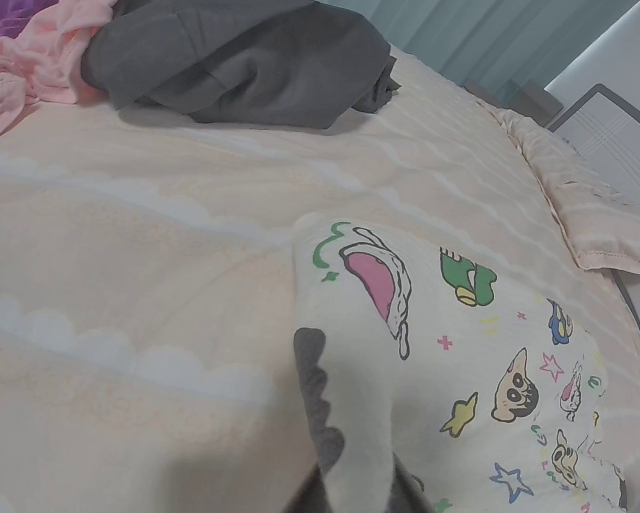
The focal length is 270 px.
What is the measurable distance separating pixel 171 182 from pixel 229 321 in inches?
3.46

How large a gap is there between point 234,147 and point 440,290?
15.6 cm

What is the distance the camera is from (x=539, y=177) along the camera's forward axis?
543mm

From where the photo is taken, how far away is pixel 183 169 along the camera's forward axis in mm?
153

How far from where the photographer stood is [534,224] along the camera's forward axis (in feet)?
1.163

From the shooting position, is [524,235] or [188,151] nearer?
[188,151]

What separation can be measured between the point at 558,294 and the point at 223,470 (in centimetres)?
38.4

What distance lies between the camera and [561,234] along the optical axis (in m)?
0.424

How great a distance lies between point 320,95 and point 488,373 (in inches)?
8.85

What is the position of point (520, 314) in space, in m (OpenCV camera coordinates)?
(0.121, 0.031, 0.135)

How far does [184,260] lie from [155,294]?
0.021 meters

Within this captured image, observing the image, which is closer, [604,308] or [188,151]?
[188,151]

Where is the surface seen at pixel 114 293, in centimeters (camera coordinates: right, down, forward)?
(-8.7, 1.2, 10.1)

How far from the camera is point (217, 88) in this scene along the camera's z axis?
160 millimetres

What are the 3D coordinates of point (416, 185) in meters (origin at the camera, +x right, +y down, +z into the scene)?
(0.087, -0.068, 0.241)

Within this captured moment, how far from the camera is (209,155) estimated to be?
16.7 cm

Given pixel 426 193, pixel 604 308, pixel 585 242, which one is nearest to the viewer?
pixel 426 193

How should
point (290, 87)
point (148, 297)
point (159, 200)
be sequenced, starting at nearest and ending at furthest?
point (148, 297) < point (159, 200) < point (290, 87)

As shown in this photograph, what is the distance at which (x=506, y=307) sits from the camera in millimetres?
132

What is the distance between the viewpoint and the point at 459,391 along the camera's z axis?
97 mm

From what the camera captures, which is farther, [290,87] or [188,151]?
[290,87]

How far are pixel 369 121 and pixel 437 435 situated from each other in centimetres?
30.1

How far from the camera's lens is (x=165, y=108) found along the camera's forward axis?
17.9 cm
